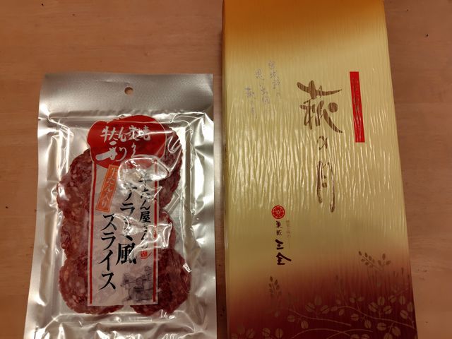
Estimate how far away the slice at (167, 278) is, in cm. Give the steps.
Endpoints: (176, 251), (144, 315)
Physical span ≈ 5.9 cm
Span in the image = √((176 - 144)² + (315 - 251)²) = 72 px
Focal length ≈ 300 px
Distance = focal length · physical span / span in the image = 300 · 5.9 / 72 = 24.6 cm
